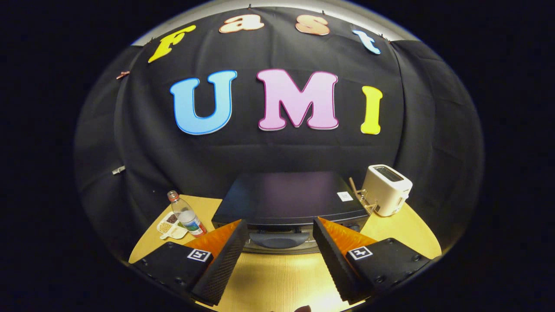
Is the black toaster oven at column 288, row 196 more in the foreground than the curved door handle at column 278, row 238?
no
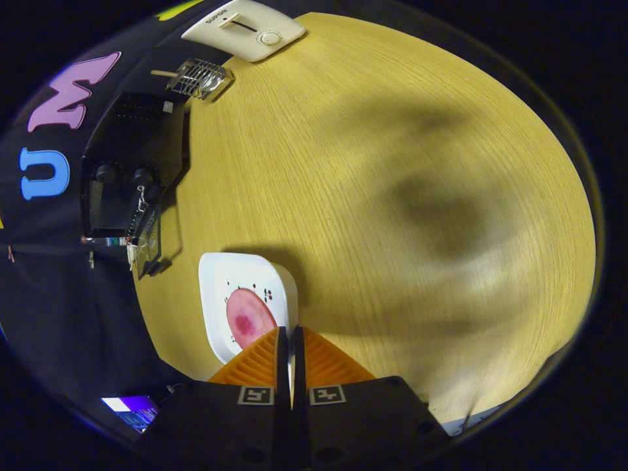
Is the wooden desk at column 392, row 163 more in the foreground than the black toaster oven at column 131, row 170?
yes
